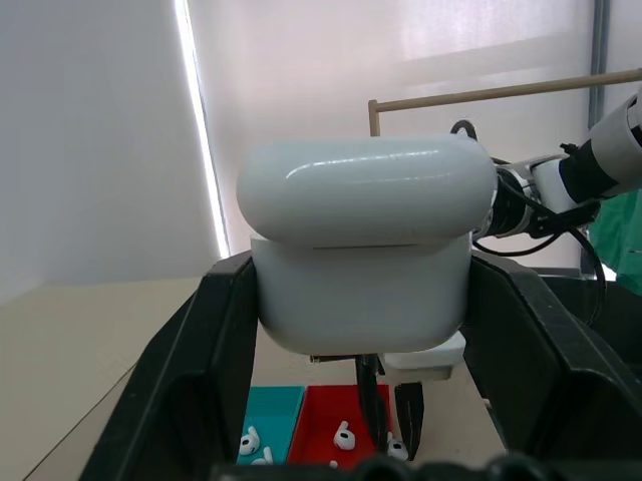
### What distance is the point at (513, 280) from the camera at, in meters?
0.076 meters.

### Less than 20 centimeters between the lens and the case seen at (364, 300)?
Yes.

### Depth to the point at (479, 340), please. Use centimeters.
9.0 centimeters.

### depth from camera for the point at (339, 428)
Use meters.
0.324 meters.

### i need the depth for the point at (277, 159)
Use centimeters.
7.7 centimeters.

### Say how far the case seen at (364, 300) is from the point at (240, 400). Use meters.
0.034 meters.

